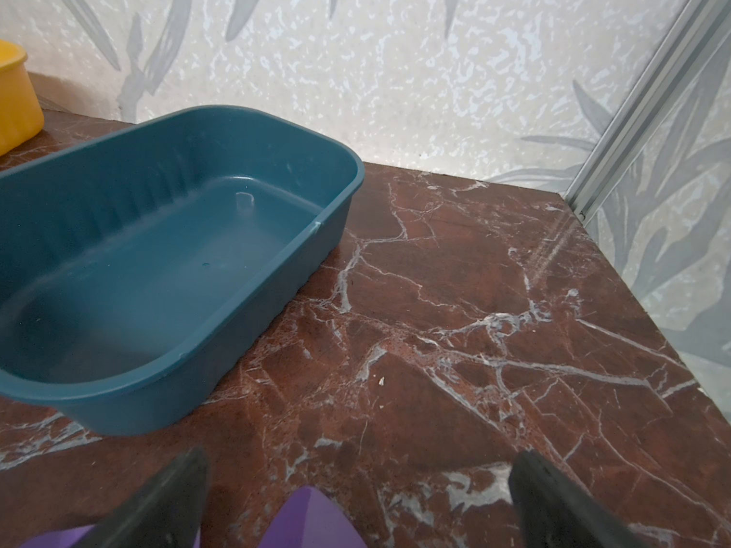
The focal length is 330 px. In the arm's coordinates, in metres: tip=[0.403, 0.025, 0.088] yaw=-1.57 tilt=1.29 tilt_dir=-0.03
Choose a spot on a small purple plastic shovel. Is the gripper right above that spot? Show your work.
Small purple plastic shovel: at (310, 529)
Where the gripper would land: (338, 529)
Error right in the image: about -0.012 m
Error up in the image: about -0.001 m
Image right, in the arm's axes = (cos(yaw), sin(yaw)) = (cos(-1.57), sin(-1.57)) = (0.001, -1.000)
Image up, in the arm's axes = (-sin(yaw), cos(yaw)) = (1.000, 0.001)
Move = error right * image right + error up * image up = -0.012 * (0.001, -1.000) + (-0.001) * (1.000, 0.001) = (-0.001, 0.012) m
Target = tip + move = (0.403, 0.025) + (-0.001, 0.012) = (0.402, 0.037) m
Length of the move = sqrt((-0.001)^2 + 0.012^2) = 0.012 m
Lined up (within 0.02 m)? 0.012 < 0.02, so yes
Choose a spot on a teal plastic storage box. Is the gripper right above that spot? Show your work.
Teal plastic storage box: at (185, 395)
Where the gripper would land: (338, 529)
Error right in the image: about -0.076 m
Error up in the image: about 0.041 m
Image right, in the arm's axes = (cos(yaw), sin(yaw)) = (cos(-1.57), sin(-1.57)) = (0.001, -1.000)
Image up, in the arm's axes = (-sin(yaw), cos(yaw)) = (1.000, 0.001)
Move = error right * image right + error up * image up = -0.076 * (0.001, -1.000) + 0.041 * (1.000, 0.001) = (0.041, 0.076) m
Target = tip + move = (0.403, 0.025) + (0.041, 0.076) = (0.444, 0.101) m
Length of the move = sqrt(0.041^2 + 0.076^2) = 0.086 m
Lined up (within 0.02 m)? 0.086 >= 0.02, so no
